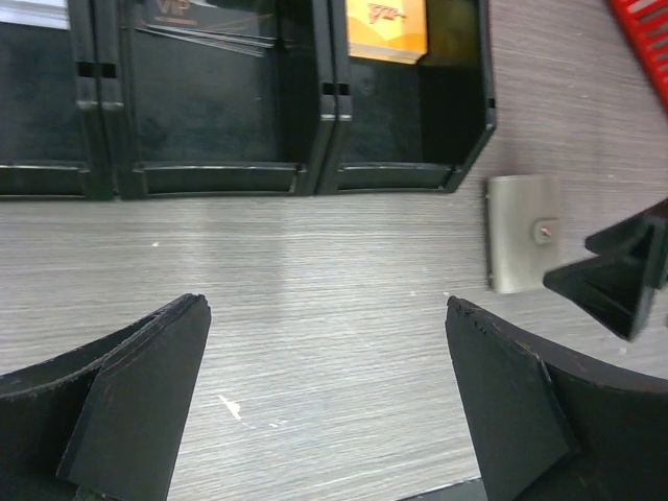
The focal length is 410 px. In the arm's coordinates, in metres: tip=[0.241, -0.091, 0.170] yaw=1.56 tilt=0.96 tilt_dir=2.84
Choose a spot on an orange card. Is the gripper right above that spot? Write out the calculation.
Orange card: pixel (386, 29)
Where the gripper would land: (246, 284)
Offset right in the image ≈ 0.103 m
Offset up in the image ≈ 0.195 m
Image right, in the arm's axes = (cos(yaw), sin(yaw)) = (cos(1.56), sin(1.56)) = (0.011, 1.000)
Image up, in the arm's axes = (-sin(yaw), cos(yaw)) = (-1.000, 0.011)
Move = offset right × image right + offset up × image up = 0.103 × (0.011, 1.000) + 0.195 × (-1.000, 0.011) = (-0.194, 0.105) m
New position = tip + move = (0.241, -0.091) + (-0.194, 0.105) = (0.047, 0.014) m
Distance to move = √((-0.194)² + 0.105²) = 0.221 m
Lined up (within 0.02 m)? 0.221 ≥ 0.02, so no
